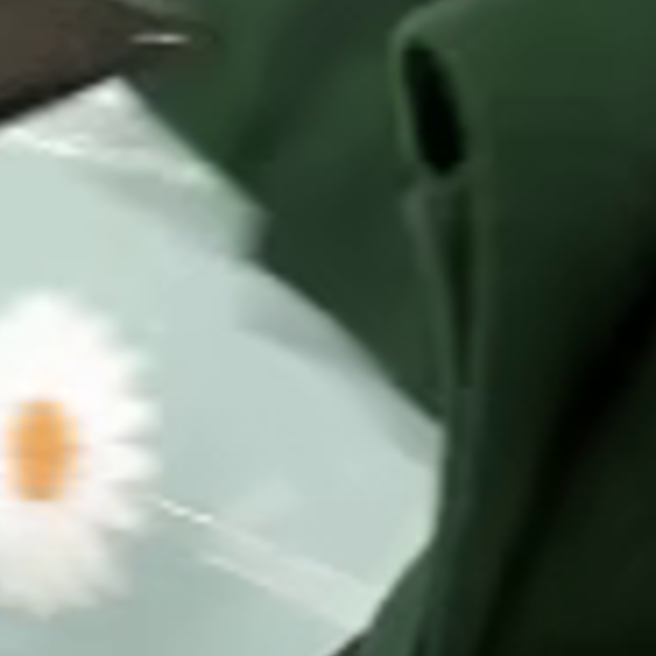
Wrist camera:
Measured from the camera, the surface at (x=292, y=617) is 0.535 m away.
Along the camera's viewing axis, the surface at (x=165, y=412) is 0.579 m out.
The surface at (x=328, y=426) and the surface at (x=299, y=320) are 0.037 m apart.
